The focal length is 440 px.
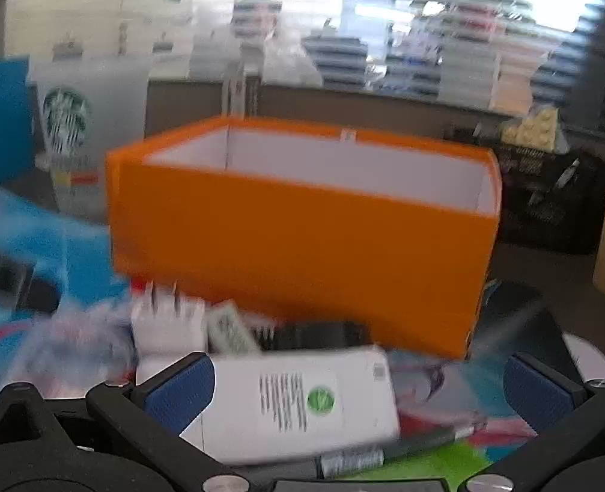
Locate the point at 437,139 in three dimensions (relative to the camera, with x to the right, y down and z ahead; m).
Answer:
(0.172, -0.138, 0.551)

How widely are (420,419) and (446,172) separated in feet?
0.866

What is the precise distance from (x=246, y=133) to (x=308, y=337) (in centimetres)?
30.5

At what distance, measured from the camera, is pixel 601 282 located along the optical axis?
1.220 ft

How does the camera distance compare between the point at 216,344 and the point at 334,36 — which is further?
the point at 334,36

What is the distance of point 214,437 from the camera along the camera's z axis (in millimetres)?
193

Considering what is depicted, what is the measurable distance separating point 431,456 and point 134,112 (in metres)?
0.449

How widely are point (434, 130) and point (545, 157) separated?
14.8cm

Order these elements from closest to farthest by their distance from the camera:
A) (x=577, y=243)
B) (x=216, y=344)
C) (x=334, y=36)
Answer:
(x=216, y=344), (x=577, y=243), (x=334, y=36)

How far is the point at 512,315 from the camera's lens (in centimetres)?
33.0

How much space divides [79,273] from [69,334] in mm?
90

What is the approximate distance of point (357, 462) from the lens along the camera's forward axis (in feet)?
0.616

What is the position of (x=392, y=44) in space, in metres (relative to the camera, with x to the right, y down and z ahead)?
(0.111, -0.262, 0.534)

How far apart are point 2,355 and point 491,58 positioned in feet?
1.955

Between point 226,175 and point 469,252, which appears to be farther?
point 226,175

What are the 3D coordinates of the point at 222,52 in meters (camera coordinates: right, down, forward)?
(-0.123, -0.283, 0.613)

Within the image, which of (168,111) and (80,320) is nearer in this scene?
(80,320)

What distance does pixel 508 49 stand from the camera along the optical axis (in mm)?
486

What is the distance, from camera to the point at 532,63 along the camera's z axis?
481 mm

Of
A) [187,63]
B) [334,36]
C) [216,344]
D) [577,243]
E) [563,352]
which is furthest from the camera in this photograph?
[187,63]

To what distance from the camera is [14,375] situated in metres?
0.241

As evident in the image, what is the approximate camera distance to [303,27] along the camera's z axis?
56.3cm

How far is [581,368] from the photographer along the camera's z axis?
0.266 m
